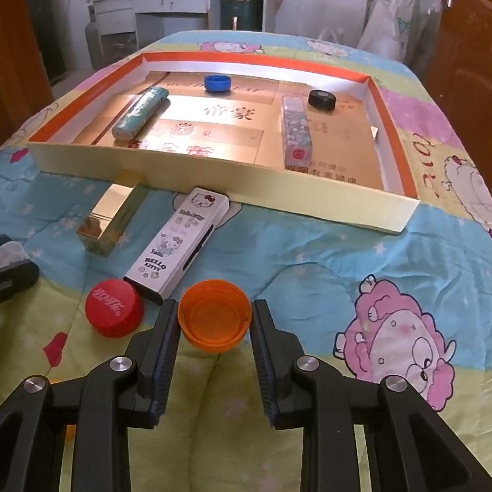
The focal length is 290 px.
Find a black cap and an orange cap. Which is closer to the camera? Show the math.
Black cap: at (323, 100), depth ≈ 26.5 cm
Orange cap: at (213, 310), depth ≈ 11.4 cm
Comparison: 11.4 < 26.5
Answer: orange cap
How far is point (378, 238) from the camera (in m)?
0.168
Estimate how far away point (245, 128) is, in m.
0.246
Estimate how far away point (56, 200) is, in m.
0.202
